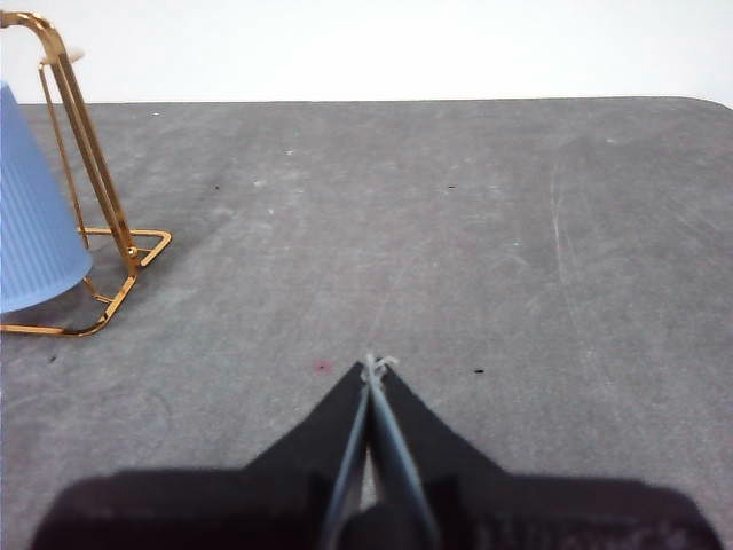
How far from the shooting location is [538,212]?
0.439 m

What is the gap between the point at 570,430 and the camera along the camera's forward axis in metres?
0.254

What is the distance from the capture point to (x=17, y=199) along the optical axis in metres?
0.264

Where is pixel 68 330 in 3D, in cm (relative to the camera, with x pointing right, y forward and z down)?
(-19.0, 32.1, 3.5)

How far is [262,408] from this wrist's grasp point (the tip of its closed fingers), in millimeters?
162

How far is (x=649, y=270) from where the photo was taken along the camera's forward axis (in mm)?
363

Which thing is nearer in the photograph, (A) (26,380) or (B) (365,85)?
(A) (26,380)

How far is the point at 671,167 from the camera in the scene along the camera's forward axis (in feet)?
1.664

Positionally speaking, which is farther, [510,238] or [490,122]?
[490,122]

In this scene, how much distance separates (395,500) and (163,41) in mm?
747

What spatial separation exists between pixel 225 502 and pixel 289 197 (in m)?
0.434

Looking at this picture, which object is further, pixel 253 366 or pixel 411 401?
pixel 253 366

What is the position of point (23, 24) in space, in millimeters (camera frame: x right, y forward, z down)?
(-189, 275, -133)

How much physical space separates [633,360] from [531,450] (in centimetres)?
9.3

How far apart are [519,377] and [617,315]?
89 mm

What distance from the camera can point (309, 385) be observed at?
28.1cm

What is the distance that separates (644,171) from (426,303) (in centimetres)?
30.1

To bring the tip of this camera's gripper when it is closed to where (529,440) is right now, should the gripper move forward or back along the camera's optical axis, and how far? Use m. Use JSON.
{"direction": "forward", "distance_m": 0.127}

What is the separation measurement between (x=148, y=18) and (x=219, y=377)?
0.585 meters

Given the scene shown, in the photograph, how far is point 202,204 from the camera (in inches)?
18.31

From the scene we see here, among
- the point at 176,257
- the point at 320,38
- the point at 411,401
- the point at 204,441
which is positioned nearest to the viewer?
the point at 411,401

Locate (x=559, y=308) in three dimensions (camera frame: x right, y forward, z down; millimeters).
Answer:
(118, 331, 23)

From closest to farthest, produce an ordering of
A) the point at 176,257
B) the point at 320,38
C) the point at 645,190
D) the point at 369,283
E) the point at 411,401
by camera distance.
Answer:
the point at 411,401
the point at 369,283
the point at 176,257
the point at 645,190
the point at 320,38

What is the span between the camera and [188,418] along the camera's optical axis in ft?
0.867

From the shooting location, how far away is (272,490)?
55mm

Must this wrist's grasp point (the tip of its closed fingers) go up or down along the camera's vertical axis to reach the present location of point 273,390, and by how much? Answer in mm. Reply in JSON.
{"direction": "down", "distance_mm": 34}

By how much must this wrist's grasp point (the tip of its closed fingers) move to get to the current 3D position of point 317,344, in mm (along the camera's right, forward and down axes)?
(-36, 185, 13)
